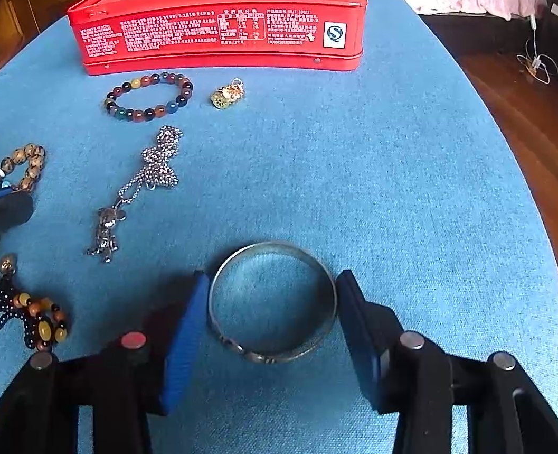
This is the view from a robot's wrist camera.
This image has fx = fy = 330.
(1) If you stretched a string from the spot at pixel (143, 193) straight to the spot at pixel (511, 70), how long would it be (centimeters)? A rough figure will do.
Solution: 187 cm
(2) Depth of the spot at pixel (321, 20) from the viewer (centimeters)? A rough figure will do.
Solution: 19 cm
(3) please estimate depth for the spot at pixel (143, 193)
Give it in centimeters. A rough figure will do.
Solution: 16 cm
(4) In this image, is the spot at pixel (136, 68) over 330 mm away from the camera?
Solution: no
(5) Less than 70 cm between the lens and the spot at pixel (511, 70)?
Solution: no
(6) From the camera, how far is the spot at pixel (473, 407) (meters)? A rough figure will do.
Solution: 0.06 m
